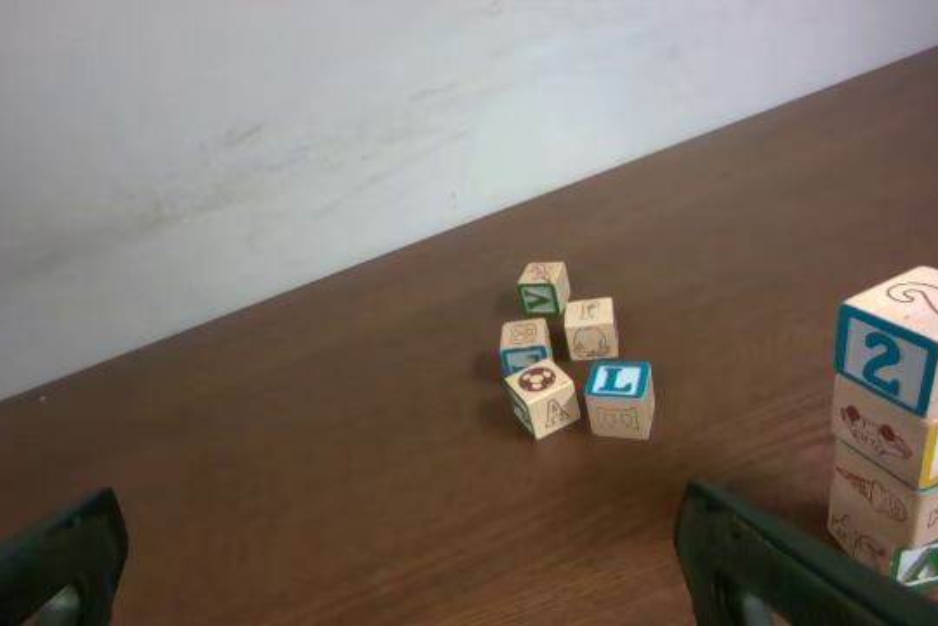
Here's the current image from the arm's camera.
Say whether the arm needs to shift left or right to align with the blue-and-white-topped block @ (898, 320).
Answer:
Right
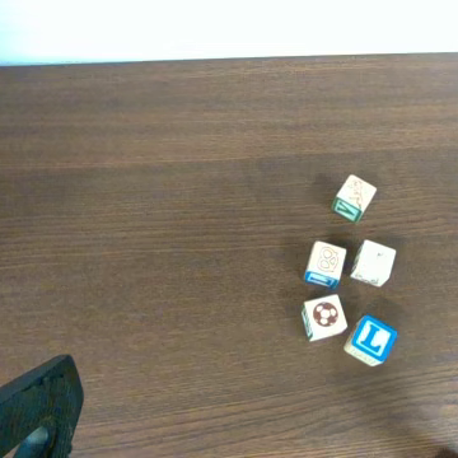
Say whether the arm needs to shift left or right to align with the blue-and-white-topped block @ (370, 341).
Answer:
Right
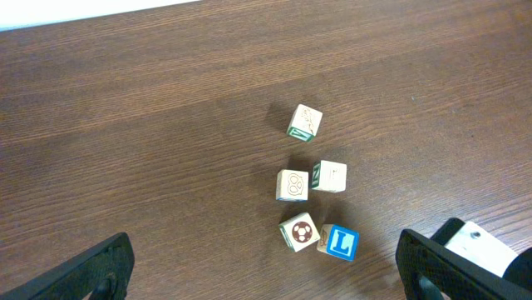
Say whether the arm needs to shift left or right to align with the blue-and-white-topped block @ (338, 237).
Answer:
Right
